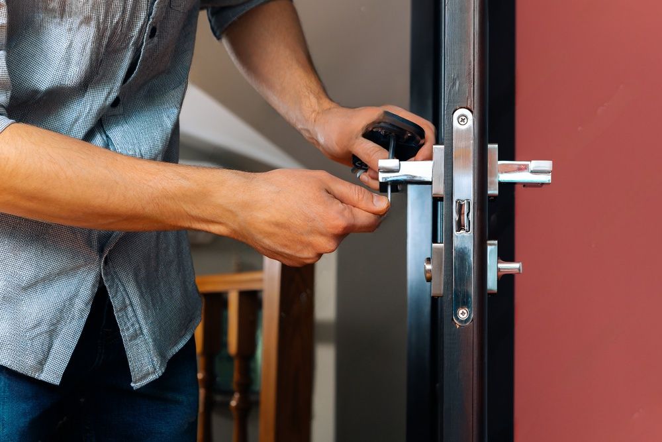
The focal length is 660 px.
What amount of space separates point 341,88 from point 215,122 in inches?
21.9

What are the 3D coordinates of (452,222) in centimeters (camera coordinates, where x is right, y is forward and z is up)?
(9, 46, 0)

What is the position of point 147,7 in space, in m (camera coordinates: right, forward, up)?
(-0.21, 0.75, 0.24)

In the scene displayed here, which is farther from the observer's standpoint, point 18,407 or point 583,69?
point 583,69

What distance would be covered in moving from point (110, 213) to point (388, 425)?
956 mm

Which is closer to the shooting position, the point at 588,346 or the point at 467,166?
the point at 467,166

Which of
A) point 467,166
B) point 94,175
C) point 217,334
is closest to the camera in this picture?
point 467,166

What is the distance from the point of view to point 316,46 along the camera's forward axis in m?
1.61

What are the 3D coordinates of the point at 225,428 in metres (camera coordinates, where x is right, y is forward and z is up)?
(-0.31, 1.90, -0.60)

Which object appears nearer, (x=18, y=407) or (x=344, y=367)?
(x=18, y=407)

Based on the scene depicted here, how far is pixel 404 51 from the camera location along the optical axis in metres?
1.34

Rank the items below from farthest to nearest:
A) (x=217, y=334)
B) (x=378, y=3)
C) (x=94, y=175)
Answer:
(x=217, y=334)
(x=378, y=3)
(x=94, y=175)

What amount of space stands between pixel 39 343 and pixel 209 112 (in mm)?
1400

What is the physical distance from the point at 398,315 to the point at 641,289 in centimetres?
58

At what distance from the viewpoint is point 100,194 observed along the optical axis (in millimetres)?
584

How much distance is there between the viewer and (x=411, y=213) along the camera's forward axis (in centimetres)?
107

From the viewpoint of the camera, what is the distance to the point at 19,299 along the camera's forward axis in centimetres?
66

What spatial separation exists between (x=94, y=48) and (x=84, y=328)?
305mm

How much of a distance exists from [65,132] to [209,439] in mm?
1318

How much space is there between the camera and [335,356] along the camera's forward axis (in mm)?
1559

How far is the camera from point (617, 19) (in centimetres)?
89

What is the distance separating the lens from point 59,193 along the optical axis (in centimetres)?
58

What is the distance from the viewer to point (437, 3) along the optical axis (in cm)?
110
